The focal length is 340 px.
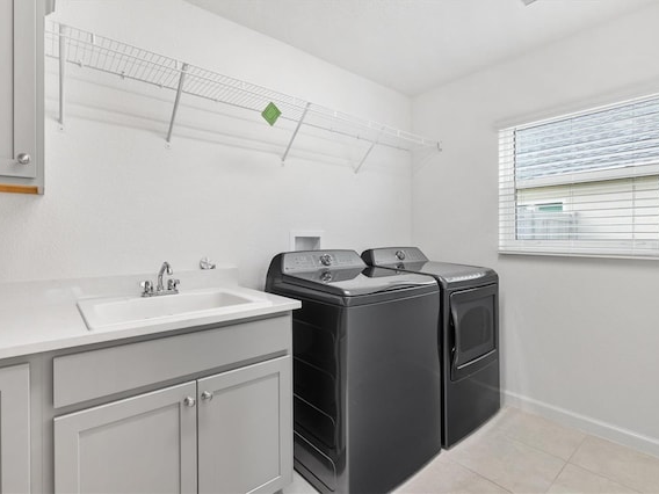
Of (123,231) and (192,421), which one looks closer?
(192,421)

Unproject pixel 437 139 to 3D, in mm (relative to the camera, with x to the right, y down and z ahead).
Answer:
(873, -866, 2803)

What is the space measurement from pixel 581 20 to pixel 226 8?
1982 millimetres

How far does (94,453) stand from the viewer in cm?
101

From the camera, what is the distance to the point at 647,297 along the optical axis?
6.19 feet

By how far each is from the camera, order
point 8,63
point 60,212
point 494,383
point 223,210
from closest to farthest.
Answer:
point 8,63
point 60,212
point 223,210
point 494,383

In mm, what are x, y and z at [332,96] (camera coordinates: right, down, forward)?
(19, -1056, 2423)

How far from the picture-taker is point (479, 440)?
202 centimetres

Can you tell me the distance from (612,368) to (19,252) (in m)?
3.02

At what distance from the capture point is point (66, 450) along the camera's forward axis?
0.97 meters

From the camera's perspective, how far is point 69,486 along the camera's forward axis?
0.97 metres

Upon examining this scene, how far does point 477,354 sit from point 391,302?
0.86 meters

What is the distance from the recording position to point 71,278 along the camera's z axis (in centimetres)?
144

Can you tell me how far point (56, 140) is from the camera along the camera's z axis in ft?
4.71

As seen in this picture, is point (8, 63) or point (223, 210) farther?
point (223, 210)

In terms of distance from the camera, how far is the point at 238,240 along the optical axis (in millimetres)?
1965

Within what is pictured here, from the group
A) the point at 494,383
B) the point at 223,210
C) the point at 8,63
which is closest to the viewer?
the point at 8,63

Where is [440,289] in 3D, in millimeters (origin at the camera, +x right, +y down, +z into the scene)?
(606, 232, 1904)

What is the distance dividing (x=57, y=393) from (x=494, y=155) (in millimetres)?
2684

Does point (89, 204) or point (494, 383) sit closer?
point (89, 204)

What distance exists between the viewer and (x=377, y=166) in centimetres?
274

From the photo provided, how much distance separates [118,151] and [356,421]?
5.34 ft

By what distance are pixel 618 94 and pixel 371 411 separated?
2.15 meters
